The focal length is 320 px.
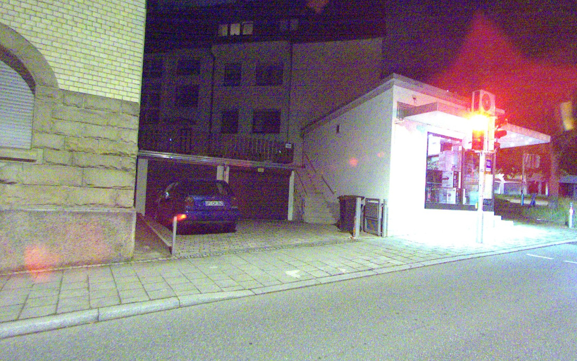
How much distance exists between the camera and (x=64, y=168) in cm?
504

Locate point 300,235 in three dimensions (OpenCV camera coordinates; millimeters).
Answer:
(305, 1354, 8296)

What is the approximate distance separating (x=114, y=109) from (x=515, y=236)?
34.5 ft

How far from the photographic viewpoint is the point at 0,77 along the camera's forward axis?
4.83 metres

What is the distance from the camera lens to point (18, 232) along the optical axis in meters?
4.71

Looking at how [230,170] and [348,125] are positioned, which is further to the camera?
[230,170]

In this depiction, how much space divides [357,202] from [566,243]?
557 centimetres

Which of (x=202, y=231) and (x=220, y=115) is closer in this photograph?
(x=202, y=231)

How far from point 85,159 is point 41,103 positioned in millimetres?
979

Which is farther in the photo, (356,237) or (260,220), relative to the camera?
(260,220)

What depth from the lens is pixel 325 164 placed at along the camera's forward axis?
13.5 meters

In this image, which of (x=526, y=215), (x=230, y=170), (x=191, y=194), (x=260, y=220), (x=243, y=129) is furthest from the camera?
(x=243, y=129)

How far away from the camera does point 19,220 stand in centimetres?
471

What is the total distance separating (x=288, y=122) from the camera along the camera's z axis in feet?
58.0

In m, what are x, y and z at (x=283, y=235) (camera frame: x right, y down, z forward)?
(-0.14, 1.34, 8.14)

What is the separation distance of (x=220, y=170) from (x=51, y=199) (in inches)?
311

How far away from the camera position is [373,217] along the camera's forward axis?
9.15 meters

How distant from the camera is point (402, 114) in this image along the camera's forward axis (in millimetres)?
9124

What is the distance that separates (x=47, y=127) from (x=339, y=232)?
22.5 feet

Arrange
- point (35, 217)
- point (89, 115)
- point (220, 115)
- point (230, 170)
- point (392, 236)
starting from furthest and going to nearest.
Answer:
point (220, 115), point (230, 170), point (392, 236), point (89, 115), point (35, 217)

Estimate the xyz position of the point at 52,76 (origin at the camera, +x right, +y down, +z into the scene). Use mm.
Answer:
(-3684, -1549, 5001)

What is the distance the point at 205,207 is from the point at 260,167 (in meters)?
5.36

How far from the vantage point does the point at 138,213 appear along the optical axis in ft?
34.9
